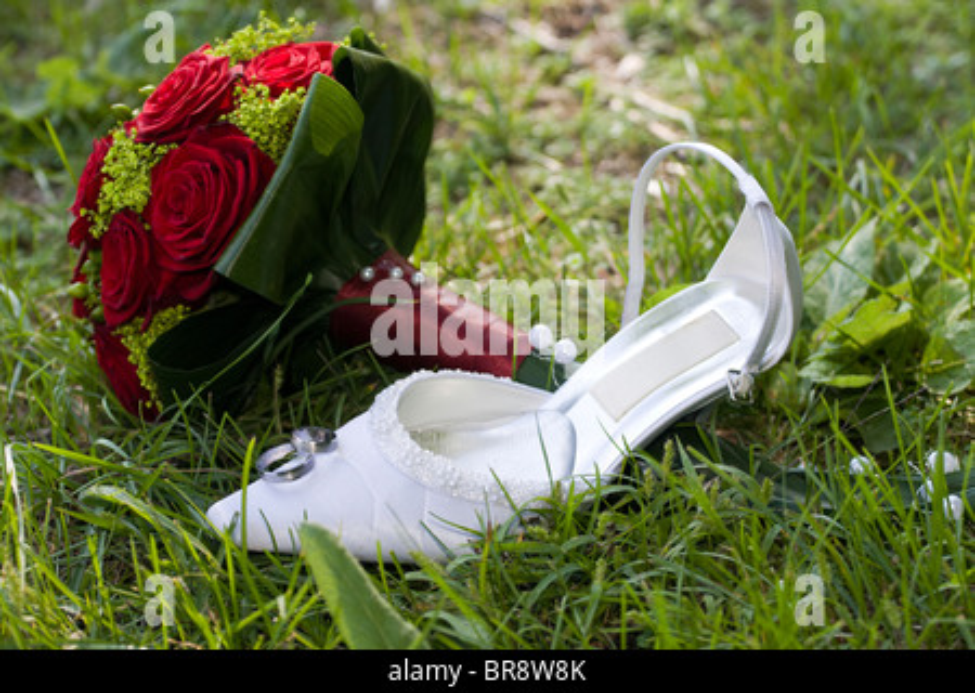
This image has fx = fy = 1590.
Is it more than 300 mm from the camera to the shoe ankle strap near (768, 241)?
[A] No
[B] Yes
B

From this vantage point, how far off is the bridal bouquet near (250, 215)?
[A] 977 mm
[B] 392 mm
[C] 619 mm
C

Give me the depth of the beaded trim on shoe near (440, 464).
[A] 2553 mm
[B] 1235 mm
[C] 598 mm
C

